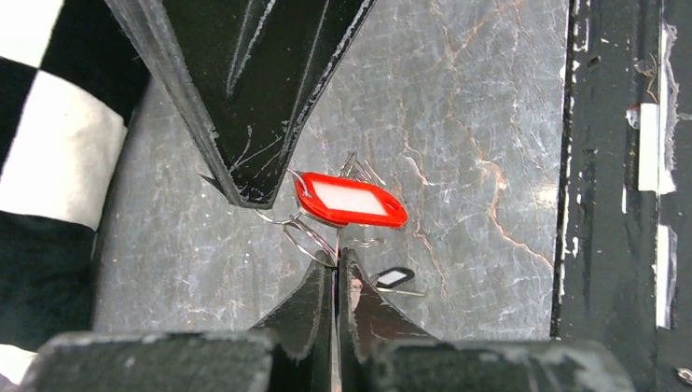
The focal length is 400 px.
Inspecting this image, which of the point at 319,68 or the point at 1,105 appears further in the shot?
the point at 1,105

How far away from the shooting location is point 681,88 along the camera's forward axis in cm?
30.4

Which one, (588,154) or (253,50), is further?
(588,154)

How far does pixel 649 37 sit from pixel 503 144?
0.14 meters

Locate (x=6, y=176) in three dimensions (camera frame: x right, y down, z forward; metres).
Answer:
(-0.340, -0.019, 0.396)

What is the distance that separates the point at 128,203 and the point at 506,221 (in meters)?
0.46

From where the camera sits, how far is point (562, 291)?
303mm

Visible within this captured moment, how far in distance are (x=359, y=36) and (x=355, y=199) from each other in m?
0.35

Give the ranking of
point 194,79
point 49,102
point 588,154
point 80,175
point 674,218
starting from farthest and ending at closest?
1. point 80,175
2. point 49,102
3. point 588,154
4. point 674,218
5. point 194,79

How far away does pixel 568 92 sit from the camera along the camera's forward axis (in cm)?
33.9

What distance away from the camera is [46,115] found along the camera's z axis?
0.42 metres

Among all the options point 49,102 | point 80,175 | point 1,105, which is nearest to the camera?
point 1,105

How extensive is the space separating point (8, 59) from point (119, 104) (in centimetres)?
11.8

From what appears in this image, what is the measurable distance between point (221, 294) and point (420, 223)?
0.23 meters

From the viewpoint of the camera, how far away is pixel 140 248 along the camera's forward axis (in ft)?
1.62

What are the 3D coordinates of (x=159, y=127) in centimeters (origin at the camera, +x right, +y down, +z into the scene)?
(-24.9, -9.1, 53.5)

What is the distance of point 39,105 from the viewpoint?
0.42m

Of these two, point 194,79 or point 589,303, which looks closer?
point 194,79

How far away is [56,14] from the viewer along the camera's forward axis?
443mm

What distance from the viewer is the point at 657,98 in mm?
310

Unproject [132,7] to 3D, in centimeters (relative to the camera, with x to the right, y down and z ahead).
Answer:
(-4.3, -3.8, 8.0)

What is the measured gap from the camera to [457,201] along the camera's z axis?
0.35m

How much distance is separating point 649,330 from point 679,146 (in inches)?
5.33
